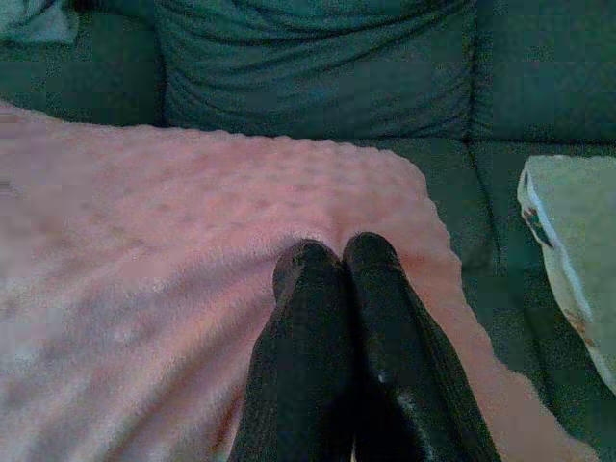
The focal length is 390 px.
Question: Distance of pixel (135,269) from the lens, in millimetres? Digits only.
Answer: 109

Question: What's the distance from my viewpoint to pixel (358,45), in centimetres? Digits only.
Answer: 55.3

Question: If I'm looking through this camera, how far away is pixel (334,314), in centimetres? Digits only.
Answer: 6.5

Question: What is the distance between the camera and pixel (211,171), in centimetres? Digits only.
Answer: 17.9

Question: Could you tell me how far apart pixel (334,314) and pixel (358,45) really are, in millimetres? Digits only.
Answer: 564

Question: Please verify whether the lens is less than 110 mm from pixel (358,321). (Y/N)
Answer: Y

